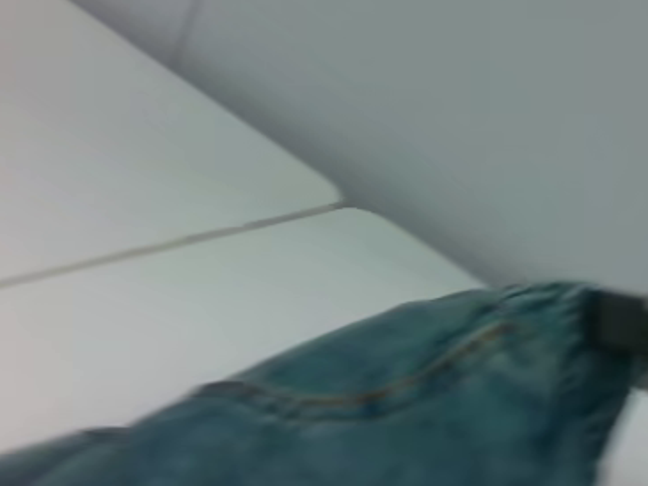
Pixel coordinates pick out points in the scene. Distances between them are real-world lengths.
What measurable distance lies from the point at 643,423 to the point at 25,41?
0.45 meters

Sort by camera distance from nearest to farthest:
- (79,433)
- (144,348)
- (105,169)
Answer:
(79,433) → (144,348) → (105,169)

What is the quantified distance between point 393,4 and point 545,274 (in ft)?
0.65

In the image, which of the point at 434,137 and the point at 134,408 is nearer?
the point at 134,408

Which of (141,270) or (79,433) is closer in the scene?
(79,433)

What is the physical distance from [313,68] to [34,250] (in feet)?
0.98

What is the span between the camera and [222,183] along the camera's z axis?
641mm

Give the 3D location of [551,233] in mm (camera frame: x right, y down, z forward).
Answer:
(142, -6, 676)

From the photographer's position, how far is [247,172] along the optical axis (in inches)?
26.38

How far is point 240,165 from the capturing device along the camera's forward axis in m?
0.68

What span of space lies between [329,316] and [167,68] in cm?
30.7

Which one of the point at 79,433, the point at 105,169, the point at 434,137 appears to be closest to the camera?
the point at 79,433

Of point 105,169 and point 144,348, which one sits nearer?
point 144,348

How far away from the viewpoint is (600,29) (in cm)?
63.3

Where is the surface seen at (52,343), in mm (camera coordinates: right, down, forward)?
(-107, 40, 434)

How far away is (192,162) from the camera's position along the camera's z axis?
649 millimetres

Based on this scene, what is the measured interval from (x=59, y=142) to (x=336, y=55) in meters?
0.21

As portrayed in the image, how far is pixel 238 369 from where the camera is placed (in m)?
0.47

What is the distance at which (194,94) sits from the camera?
2.468 ft

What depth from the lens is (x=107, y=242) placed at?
523 mm

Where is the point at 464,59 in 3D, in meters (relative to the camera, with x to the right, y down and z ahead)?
(0.089, -0.116, 0.678)

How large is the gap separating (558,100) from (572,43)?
0.04 meters

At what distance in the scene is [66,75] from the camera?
688mm
